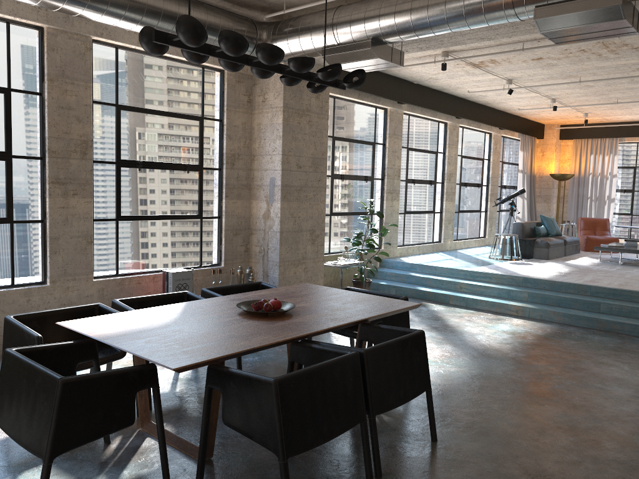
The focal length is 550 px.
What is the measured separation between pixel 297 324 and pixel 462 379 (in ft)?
6.64

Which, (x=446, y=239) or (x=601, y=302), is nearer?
(x=601, y=302)

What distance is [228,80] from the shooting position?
7082 millimetres

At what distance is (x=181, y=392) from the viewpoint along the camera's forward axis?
4462 millimetres

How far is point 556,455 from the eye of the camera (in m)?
3.58

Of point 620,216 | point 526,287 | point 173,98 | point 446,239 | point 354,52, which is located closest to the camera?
point 354,52

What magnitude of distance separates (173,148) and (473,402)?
14.5 ft

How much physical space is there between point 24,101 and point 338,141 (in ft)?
15.8

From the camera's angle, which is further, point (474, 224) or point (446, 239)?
point (474, 224)

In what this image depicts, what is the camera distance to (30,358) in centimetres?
313

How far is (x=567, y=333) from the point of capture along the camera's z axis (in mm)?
6777

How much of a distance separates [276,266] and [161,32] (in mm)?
4327

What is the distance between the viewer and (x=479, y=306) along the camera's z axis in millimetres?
8051

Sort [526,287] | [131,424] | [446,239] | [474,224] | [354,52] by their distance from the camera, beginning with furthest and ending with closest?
[474,224]
[446,239]
[526,287]
[354,52]
[131,424]

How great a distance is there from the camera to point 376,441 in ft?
10.6

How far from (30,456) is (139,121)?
3943mm

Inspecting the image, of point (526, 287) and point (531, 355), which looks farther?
point (526, 287)

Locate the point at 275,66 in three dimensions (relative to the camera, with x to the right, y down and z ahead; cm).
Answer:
(-32, -124, 397)

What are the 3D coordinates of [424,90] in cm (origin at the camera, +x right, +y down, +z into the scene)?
(194, -278, 1029)

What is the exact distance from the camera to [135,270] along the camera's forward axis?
637cm

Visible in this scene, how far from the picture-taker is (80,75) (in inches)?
222

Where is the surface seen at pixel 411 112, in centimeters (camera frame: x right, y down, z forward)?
(172, -237, 1032)

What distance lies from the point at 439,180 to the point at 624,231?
6394 mm
